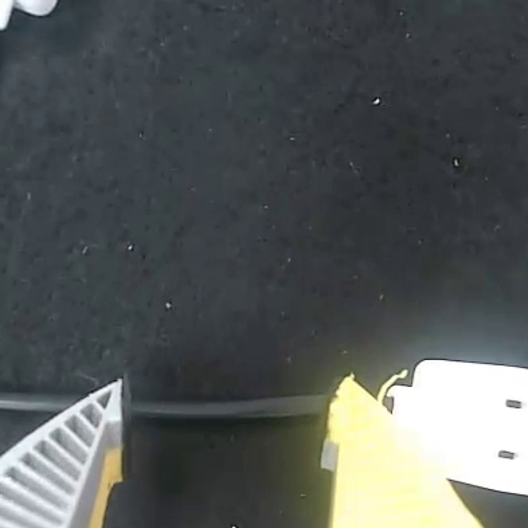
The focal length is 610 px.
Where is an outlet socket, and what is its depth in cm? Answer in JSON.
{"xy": [520, 430], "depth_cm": 14.3}
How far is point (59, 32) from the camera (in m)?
0.153
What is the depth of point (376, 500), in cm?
9.9
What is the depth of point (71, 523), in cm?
9.3
